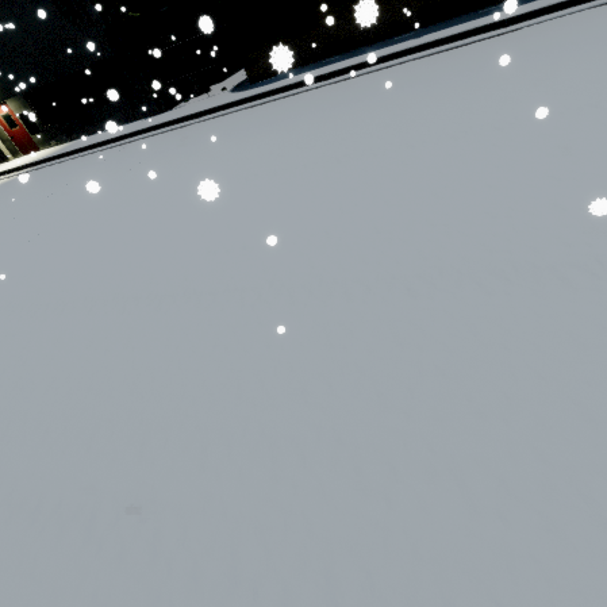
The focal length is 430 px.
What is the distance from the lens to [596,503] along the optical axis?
211 cm

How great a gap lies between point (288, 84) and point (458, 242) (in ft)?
38.2

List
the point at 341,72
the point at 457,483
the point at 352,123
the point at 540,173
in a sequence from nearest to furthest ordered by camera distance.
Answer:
the point at 457,483, the point at 540,173, the point at 352,123, the point at 341,72

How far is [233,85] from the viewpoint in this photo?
17742 mm

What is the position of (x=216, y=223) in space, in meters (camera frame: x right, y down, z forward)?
(-1.39, -1.28, 7.17)

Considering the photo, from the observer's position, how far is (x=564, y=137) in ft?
17.9

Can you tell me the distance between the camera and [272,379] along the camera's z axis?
12.2ft

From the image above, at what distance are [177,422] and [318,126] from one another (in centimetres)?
803

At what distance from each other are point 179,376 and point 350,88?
10281 millimetres

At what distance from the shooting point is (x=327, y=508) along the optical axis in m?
2.61

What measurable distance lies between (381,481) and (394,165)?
519cm

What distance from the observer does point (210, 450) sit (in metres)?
3.33

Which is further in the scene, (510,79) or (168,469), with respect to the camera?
(510,79)

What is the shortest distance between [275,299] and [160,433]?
1.80 metres

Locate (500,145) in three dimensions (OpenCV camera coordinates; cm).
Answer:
(271, -215, 590)

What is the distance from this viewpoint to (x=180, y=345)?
15.2ft

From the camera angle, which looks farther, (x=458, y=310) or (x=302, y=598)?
(x=458, y=310)

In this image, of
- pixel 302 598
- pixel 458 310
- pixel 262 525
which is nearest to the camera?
pixel 302 598

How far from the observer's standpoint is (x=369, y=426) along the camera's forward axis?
2991 millimetres

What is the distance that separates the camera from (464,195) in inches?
202

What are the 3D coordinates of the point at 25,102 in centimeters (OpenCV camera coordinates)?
(-1293, -934, 2126)

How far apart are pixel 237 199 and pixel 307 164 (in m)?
1.44

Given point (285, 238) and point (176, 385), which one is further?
point (285, 238)
